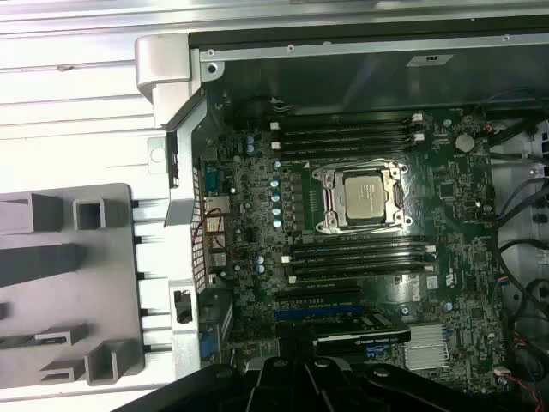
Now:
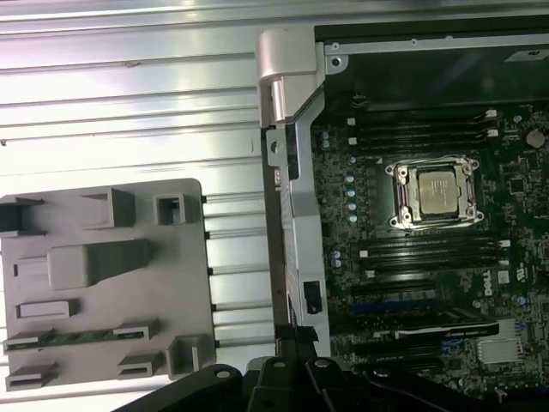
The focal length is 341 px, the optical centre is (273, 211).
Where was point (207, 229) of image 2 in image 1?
[137, 234]
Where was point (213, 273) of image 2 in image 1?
[144, 277]
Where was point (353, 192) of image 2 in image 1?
[278, 197]
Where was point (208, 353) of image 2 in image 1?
[133, 358]
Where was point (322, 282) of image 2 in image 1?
[194, 292]
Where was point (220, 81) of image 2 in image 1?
hidden
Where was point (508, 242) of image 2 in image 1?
[433, 247]
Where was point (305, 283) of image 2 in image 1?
[176, 292]
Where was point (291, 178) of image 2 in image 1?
[171, 186]
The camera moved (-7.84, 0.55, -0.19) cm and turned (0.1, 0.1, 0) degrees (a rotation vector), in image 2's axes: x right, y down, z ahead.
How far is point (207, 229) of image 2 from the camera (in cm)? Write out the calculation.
Match in image 1: (137, 234)
Lens distortion: small
Without the rotation = (137, 234) rotated by (-0.1, -0.1, 0) degrees = (136, 235)
Shift in x = 136 − 207 = -71 px
Pixels from centre = 136 − 273 = -137 px
Depth = (focal length × move right − pixels from centre × move ahead) ÷ shift = (341 × (-7.84) − (-137) × (-0.19)) ÷ (-71) = (-2673.44 − 26.03) ÷ (-71) = -2699.47 ÷ (-71) = 38.0 cm
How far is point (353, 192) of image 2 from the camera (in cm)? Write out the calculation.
Match in image 1: (278, 197)
Lens distortion: small
Without the rotation = (278, 197) rotated by (-0.1, -0.1, 0) degrees = (277, 198)
Shift in x = 277 − 353 = -76 px
Pixels from centre = 277 − 273 = 4 px
Depth = (focal length × move right − pixels from centre × move ahead) ÷ shift = (341 × (-7.84) − 4 × (-0.19)) ÷ (-76) = (-2673.44 − (-0.76)) ÷ (-76) = -2672.68 ÷ (-76) = 35.2 cm
